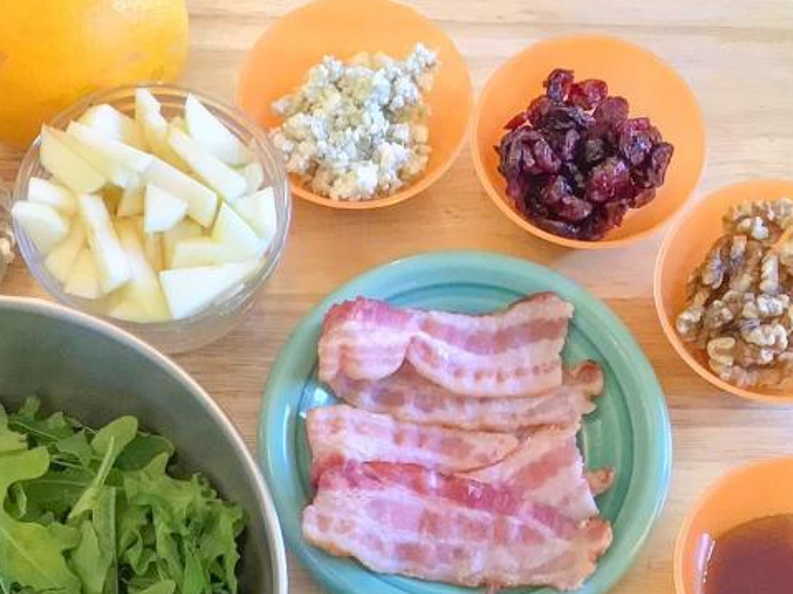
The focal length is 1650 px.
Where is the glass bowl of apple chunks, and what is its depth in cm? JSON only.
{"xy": [153, 210], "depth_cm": 58.2}
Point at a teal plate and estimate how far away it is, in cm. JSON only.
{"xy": [600, 442], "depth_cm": 60.9}
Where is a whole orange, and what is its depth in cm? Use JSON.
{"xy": [48, 17], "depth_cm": 58.9}
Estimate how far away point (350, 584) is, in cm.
57.3
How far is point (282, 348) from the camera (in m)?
0.610
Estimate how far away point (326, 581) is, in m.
0.575
